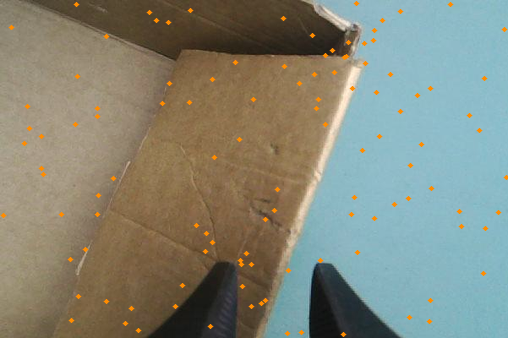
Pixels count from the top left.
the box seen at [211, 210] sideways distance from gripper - Left 2.3 cm.
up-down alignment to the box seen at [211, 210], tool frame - Up 1.0 cm.
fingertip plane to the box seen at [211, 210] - 3.5 cm.
